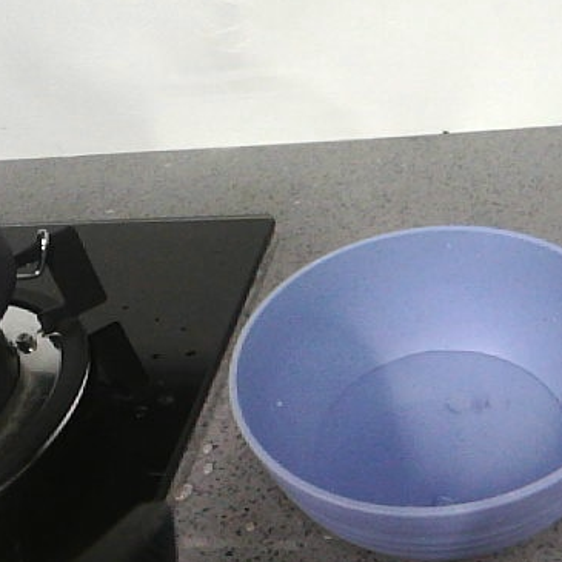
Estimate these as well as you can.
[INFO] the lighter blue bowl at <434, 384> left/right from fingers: 1.0 inches right
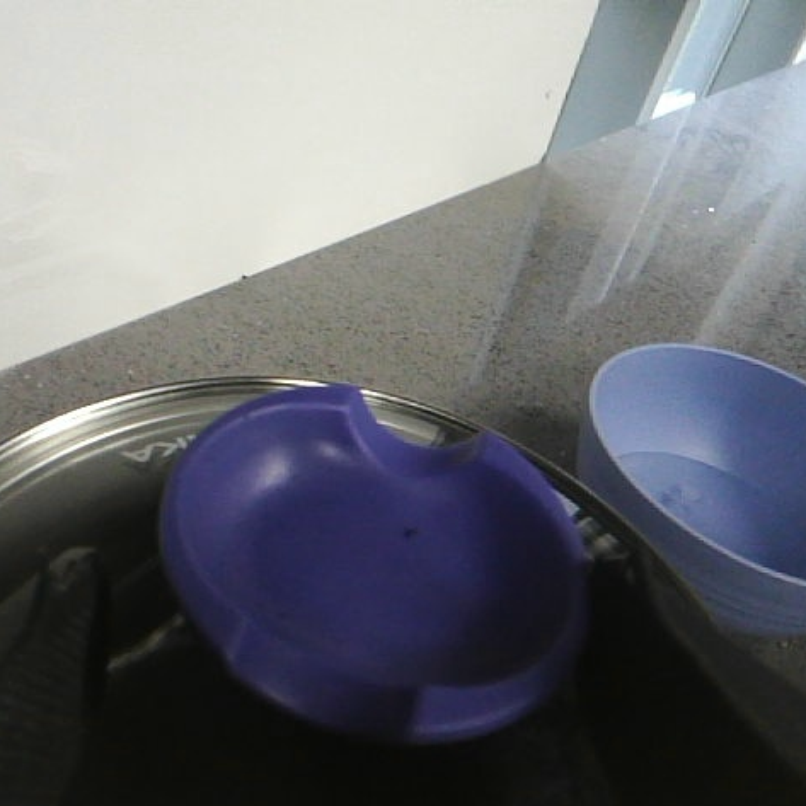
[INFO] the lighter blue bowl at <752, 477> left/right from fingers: 8.0 inches right
